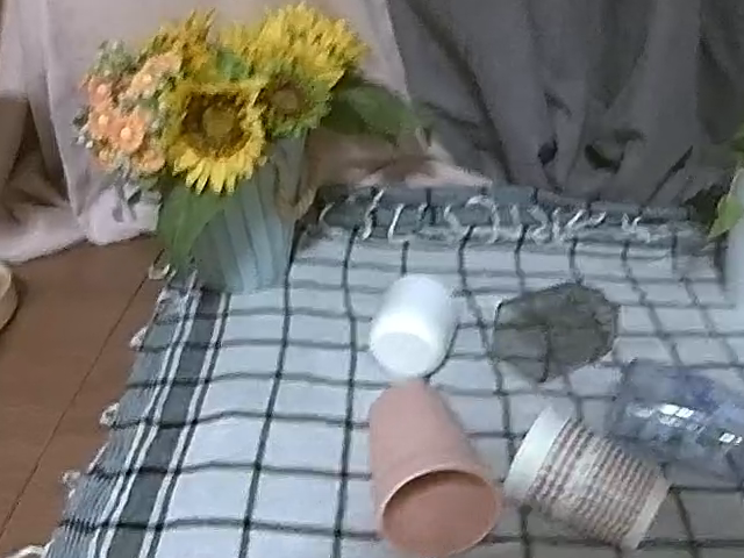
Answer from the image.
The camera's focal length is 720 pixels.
1. Hauling the pink cup located at (x=436, y=498) over to the checkered paper cup located at (x=579, y=477), which side of the pink cup located at (x=436, y=498) is the leading side, right or left?
Right
2. Measuring horizontal pixel position from the image's left edge, is the checkered paper cup located at (x=579, y=477) farther from that edge than the pink cup located at (x=436, y=498)?
Yes
